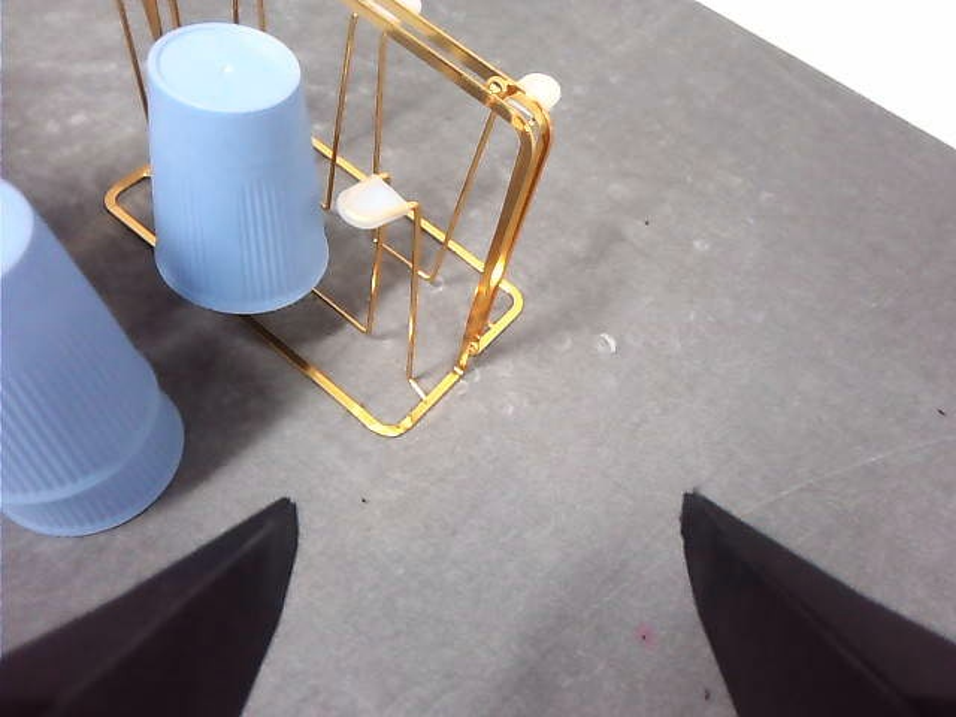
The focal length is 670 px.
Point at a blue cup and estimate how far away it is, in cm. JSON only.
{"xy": [241, 232], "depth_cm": 28.9}
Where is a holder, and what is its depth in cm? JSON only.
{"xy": [369, 205], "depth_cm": 24.6}
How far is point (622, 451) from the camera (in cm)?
37.8
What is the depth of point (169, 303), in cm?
37.0
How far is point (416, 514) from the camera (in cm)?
33.7
